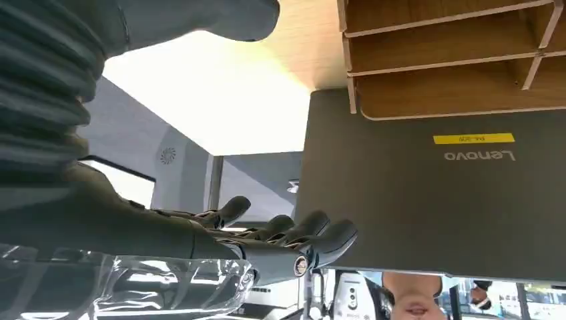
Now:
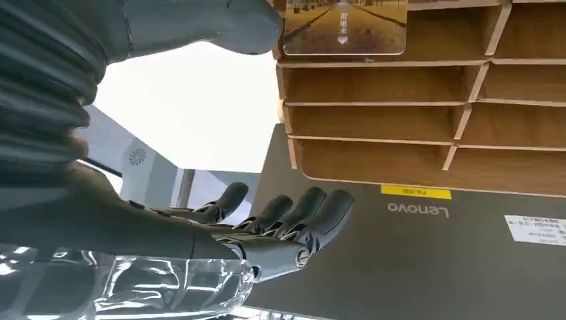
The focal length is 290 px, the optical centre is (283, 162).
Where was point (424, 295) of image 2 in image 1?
[501, 239]
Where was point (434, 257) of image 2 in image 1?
[505, 201]
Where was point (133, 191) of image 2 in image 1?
[166, 191]
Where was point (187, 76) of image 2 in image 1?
[222, 49]
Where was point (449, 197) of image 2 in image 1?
[512, 140]
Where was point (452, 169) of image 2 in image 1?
[534, 87]
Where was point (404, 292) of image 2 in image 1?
[478, 237]
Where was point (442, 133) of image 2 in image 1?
[523, 44]
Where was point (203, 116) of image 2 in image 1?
[238, 93]
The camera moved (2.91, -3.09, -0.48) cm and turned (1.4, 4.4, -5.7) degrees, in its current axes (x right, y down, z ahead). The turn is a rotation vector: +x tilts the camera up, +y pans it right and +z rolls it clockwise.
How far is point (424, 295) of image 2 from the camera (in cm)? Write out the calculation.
In image 1: (501, 239)
Lens distortion: small
Corrected for the turn = (501, 239) rotated by (-1.4, -4.4, 5.7) degrees = (461, 262)
Disparity in x = 461 − 424 = 37 px
Pixels from centre = 461 − 283 = 178 px
Depth = (focal length × move right − pixels from centre × move ahead) / disparity = (290 × 2.91 − 178 × (-0.48)) / 37 = (843.9 − (-85.44)) / 37 = 929.34 / 37 = 25.1 cm
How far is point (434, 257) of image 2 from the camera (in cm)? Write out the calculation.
In image 1: (505, 201)
Lens distortion: small
Corrected for the turn = (505, 201) rotated by (-1.4, -4.4, 5.7) degrees = (468, 226)
Disparity in x = 468 − 434 = 34 px
Pixels from centre = 468 − 283 = 185 px
Depth = (focal length × move right − pixels from centre × move ahead) / disparity = (290 × 2.91 − 185 × (-0.48)) / 34 = (843.9 − (-88.8)) / 34 = 932.7 / 34 = 27.4 cm
